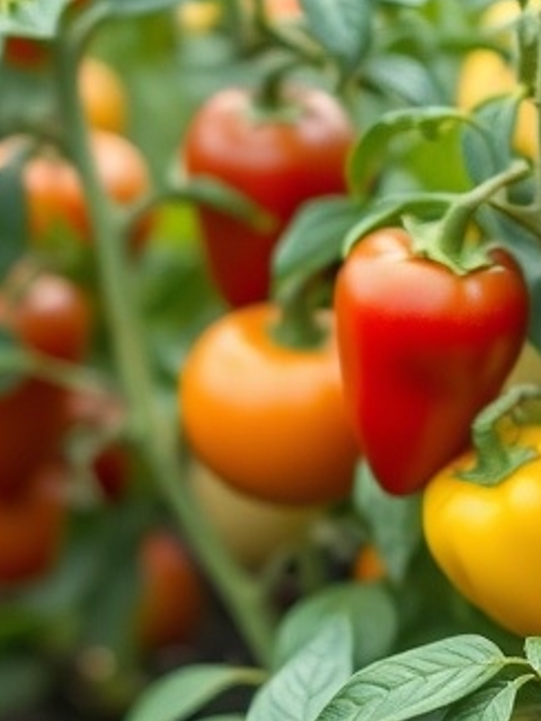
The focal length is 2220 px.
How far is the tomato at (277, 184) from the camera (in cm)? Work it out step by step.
Edges: (239, 89), (239, 308)
Real size ≈ 12.8 cm
Size in the image = 308 − 89 = 219 px
Distance = focal length × real size / size in the image = 2220 × 12.8 / 219 = 129.8 cm
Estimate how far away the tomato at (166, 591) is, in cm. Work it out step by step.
Edges: (163, 532), (159, 649)
Real size ≈ 9.5 cm
Size in the image = √((163 − 159)² + (649 − 532)²) = 117 px
Distance = focal length × real size / size in the image = 2220 × 9.5 / 117 = 180.3 cm
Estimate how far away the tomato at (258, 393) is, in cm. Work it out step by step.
Edges: (269, 303), (269, 505)
Real size ≈ 11.3 cm
Size in the image = 505 − 303 = 202 px
Distance = focal length × real size / size in the image = 2220 × 11.3 / 202 = 124.2 cm
